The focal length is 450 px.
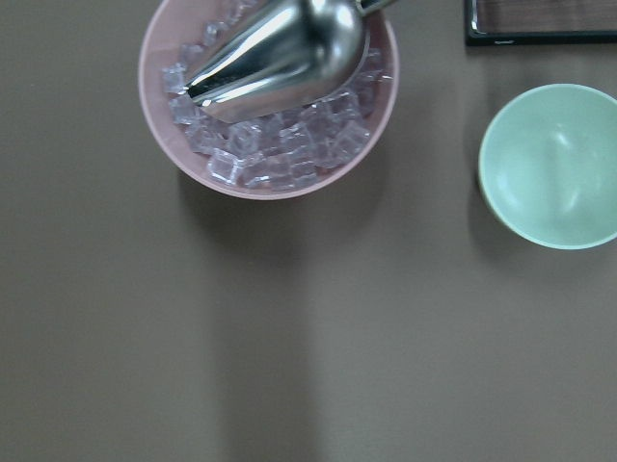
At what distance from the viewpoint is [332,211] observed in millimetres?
422

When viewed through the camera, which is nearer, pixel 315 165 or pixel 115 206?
pixel 315 165

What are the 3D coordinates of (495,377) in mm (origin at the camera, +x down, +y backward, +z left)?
(133, -399, -166)

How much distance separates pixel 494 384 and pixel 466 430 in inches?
1.90

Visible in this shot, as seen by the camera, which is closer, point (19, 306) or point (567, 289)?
point (567, 289)

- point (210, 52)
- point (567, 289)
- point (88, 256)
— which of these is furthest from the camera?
point (88, 256)

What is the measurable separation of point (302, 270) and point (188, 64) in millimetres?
207

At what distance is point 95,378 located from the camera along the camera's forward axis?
0.426 meters

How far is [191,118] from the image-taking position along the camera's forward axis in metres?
0.378

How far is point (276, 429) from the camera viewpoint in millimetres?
410

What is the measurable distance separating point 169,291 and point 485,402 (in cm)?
30.9

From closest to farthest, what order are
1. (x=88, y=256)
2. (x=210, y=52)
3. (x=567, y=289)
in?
(x=210, y=52) < (x=567, y=289) < (x=88, y=256)

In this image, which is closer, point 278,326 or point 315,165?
point 315,165

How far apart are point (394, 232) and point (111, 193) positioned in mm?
278

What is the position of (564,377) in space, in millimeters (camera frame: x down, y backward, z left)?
(132, -395, -226)

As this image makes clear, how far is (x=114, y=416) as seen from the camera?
421 millimetres

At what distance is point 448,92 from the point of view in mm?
423

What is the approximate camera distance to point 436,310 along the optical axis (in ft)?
1.338

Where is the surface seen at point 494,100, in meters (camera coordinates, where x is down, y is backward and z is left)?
(-0.122, -0.419, -0.173)

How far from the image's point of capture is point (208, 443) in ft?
1.356

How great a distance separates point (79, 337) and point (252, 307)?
0.171 metres

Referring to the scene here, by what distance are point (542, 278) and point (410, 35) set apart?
0.260 metres

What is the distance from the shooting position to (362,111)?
364mm
